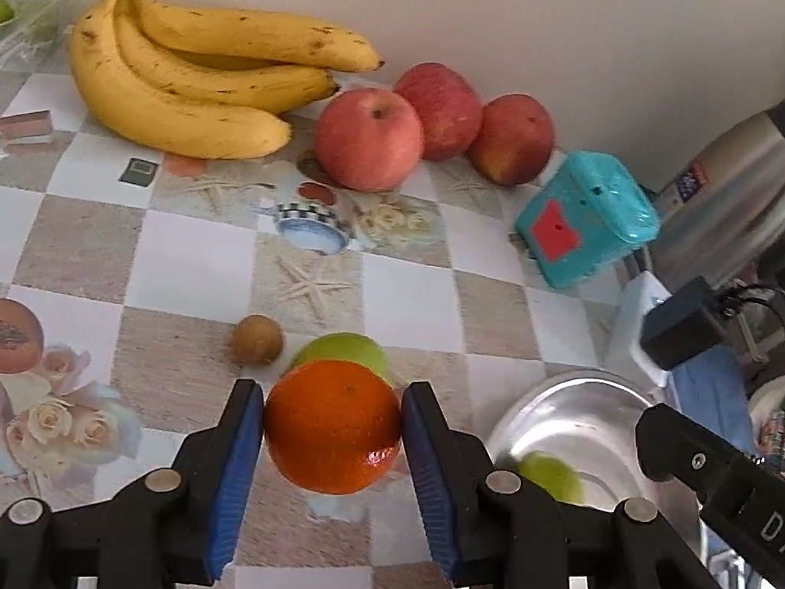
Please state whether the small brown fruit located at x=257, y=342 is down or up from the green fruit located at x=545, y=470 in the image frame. Up
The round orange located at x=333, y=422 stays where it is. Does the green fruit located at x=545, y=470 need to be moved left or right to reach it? Left
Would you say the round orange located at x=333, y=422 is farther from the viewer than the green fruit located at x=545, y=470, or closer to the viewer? Closer
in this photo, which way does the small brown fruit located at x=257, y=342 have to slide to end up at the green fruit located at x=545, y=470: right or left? Right
